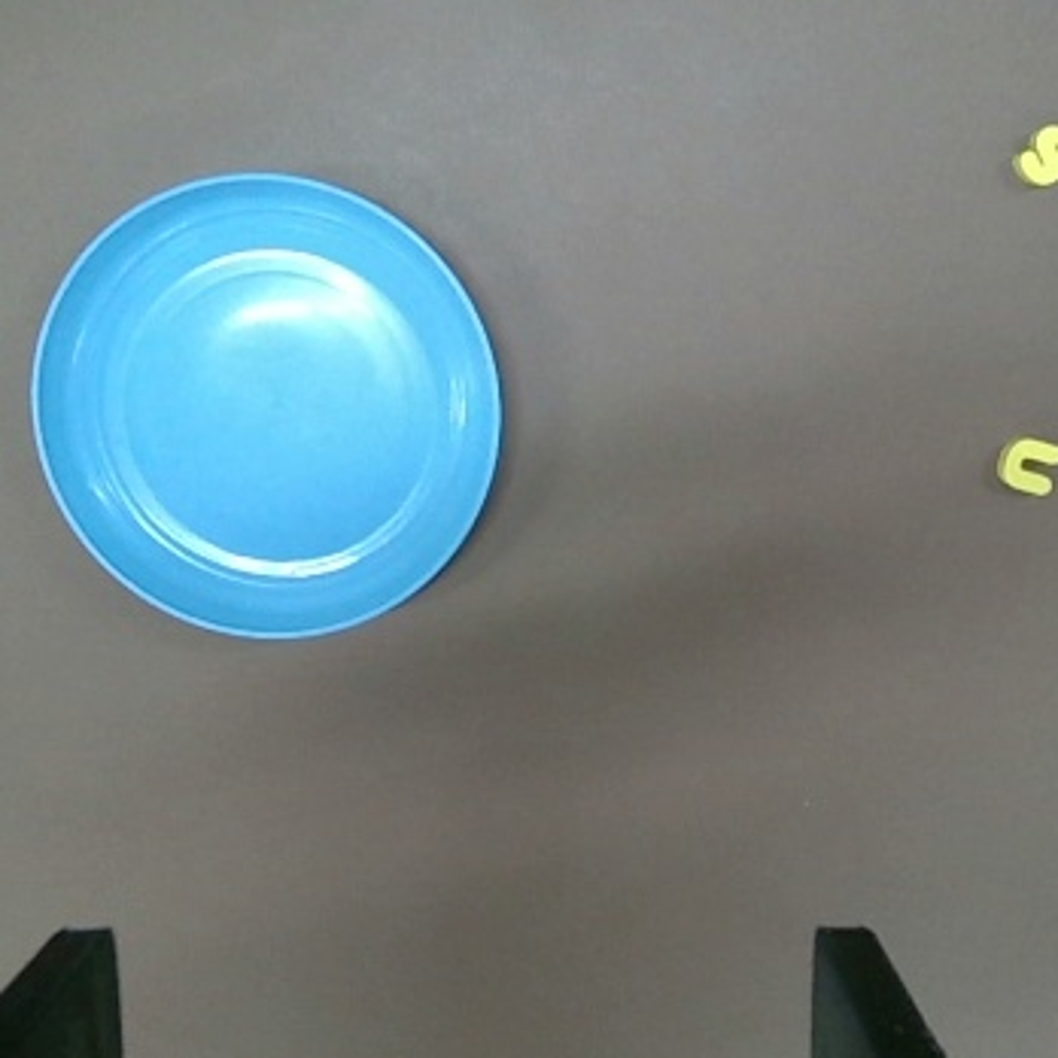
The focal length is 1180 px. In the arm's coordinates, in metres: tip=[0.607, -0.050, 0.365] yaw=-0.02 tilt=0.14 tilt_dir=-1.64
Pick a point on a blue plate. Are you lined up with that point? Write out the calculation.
Blue plate: at (269, 390)
Where the gripper would land: (526, 458)
Error right in the picture ≈ -0.111 m
Error up in the picture ≈ 0.034 m
Picture right, in the arm's axes = (cos(yaw), sin(yaw)) = (cos(-0.02), sin(-0.02)) = (1.000, -0.020)
Picture up, in the arm's axes = (-sin(yaw), cos(yaw)) = (0.020, 1.000)
Move = error right * picture right + error up * picture up = -0.111 * (1.000, -0.020) + 0.034 * (0.020, 1.000) = (-0.110, 0.036) m
Goal = tip + move = (0.607, -0.050) + (-0.110, 0.036) = (0.497, -0.014) m
Length of the move = sqrt((-0.110)^2 + 0.036^2) = 0.116 m
Lined up (within 0.02 m)? 0.116 >= 0.02, so no
